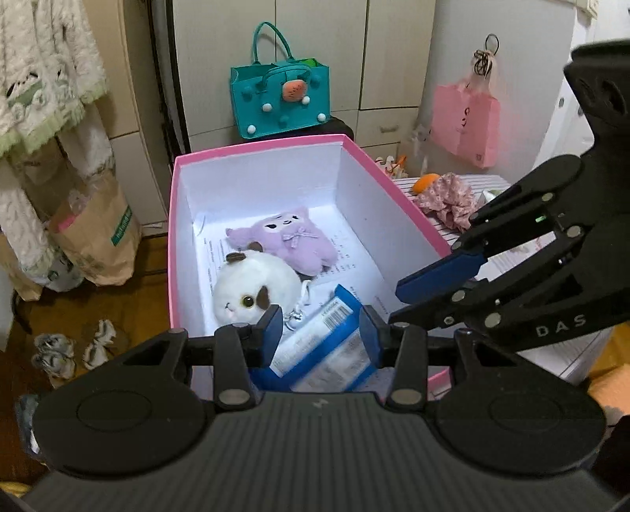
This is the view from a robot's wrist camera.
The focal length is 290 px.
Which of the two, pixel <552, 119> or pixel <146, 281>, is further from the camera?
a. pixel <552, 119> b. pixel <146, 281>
b. pixel <146, 281>
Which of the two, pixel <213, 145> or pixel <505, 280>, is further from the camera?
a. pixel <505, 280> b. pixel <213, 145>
b. pixel <213, 145>
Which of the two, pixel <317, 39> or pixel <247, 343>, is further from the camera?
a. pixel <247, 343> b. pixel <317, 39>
b. pixel <317, 39>
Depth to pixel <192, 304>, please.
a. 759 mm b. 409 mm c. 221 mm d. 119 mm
c. 221 mm
